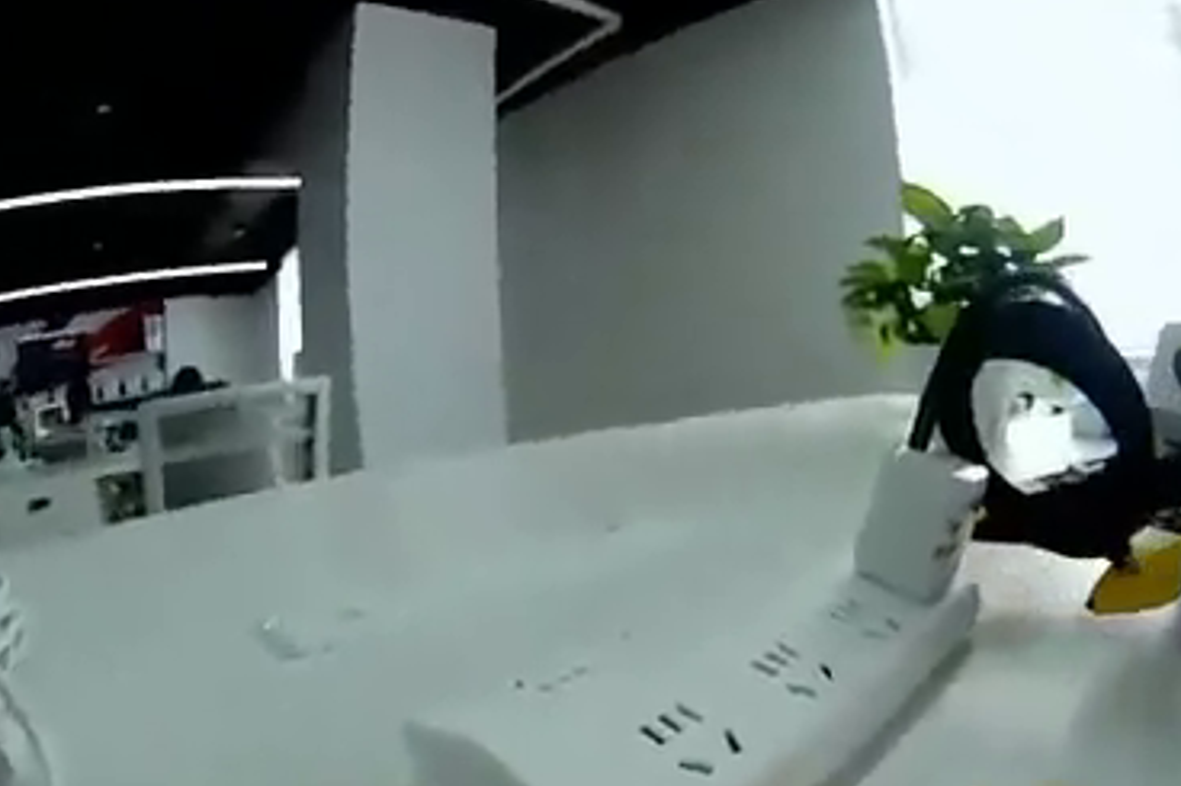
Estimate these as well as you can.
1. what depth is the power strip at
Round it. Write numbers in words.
sixteen centimetres
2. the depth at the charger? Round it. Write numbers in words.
twenty-three centimetres
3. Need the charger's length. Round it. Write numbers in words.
six centimetres
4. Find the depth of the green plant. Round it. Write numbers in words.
eighty-four centimetres
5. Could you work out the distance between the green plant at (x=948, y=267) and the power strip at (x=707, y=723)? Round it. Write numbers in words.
eighty-six centimetres
